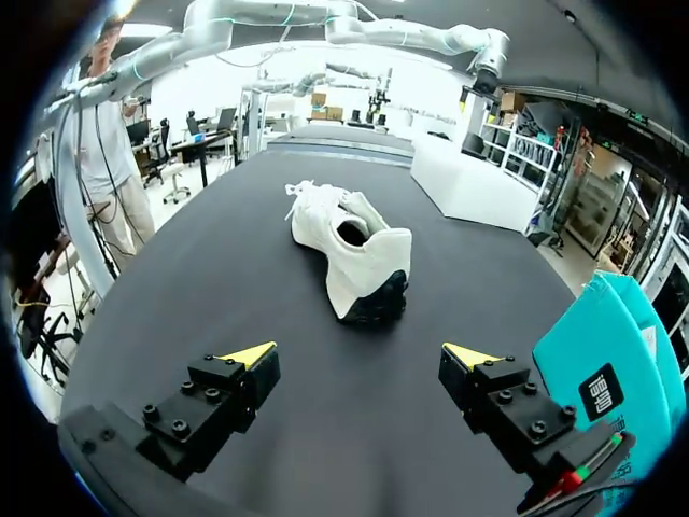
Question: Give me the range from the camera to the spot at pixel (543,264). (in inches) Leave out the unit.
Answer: 18.2

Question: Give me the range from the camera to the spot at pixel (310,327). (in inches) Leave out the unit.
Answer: 9.6

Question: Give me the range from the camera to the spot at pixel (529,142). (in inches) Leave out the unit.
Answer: 97.0

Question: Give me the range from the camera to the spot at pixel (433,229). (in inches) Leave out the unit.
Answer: 18.9

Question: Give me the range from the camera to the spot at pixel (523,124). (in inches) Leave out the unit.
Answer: 96.3

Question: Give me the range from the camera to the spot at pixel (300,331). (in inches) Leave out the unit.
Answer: 9.4

